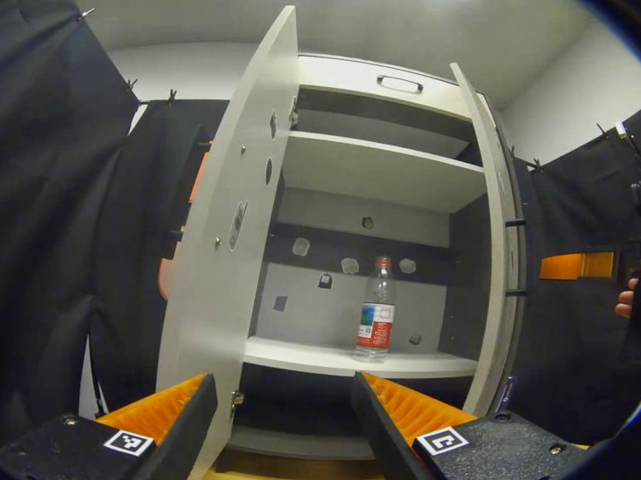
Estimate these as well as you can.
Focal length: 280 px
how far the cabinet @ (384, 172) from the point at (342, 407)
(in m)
0.671 m

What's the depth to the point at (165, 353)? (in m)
0.151 m

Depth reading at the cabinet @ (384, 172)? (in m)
0.590 m

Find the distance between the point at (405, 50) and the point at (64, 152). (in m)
2.153 m

